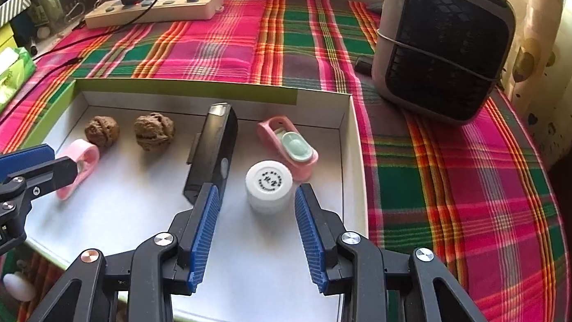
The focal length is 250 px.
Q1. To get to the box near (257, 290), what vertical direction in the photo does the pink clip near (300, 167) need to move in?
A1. down

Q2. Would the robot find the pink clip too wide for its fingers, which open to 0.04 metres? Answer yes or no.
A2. no

